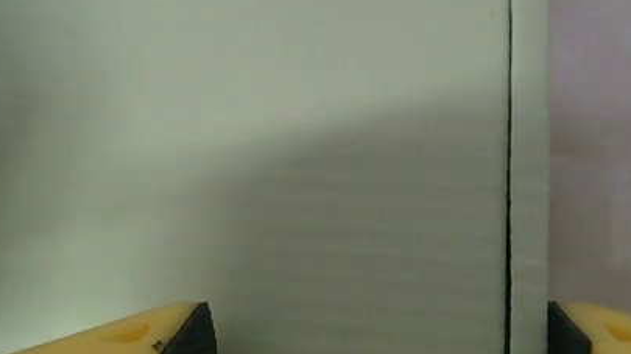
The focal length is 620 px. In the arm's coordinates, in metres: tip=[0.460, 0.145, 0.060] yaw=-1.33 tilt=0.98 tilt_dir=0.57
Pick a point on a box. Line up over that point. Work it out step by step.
Box: at (304, 150)
Going straight down, the gripper lands at: (379, 333)
Offset right in the image ≈ -0.009 m
Offset up in the image ≈ 0.028 m
Image right, in the arm's axes = (cos(yaw), sin(yaw)) = (cos(-1.33), sin(-1.33)) = (0.238, -0.971)
Image up, in the arm's axes = (-sin(yaw), cos(yaw)) = (0.971, 0.238)
Move = offset right * image right + offset up * image up = -0.009 * (0.238, -0.971) + 0.028 * (0.971, 0.238) = (0.025, 0.015) m
Target = tip + move = (0.460, 0.145) + (0.025, 0.015) = (0.485, 0.160) m
Length of the move = sqrt(0.025^2 + 0.015^2) = 0.029 m
Lined up to begin with (within 0.02 m)? 0.029 >= 0.02, so no
